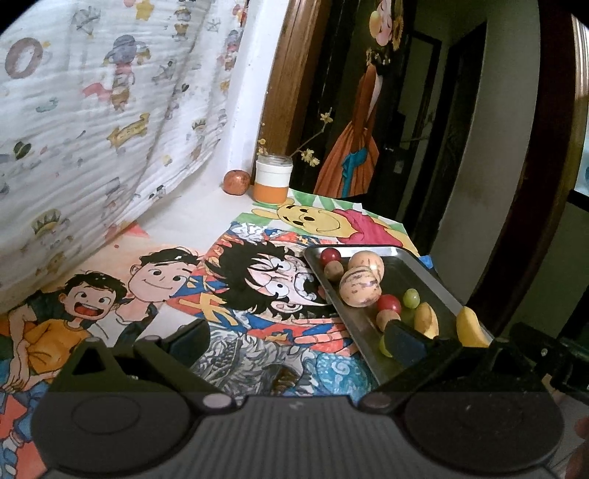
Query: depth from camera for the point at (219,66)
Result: 38.9 cm
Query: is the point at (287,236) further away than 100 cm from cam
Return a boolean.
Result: False
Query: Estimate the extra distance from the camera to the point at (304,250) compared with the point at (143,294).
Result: 16.4 cm
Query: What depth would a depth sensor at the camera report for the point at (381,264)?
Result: 36.8 cm
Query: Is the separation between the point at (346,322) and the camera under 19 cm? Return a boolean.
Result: False
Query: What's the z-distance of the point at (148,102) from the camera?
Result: 25.8 cm
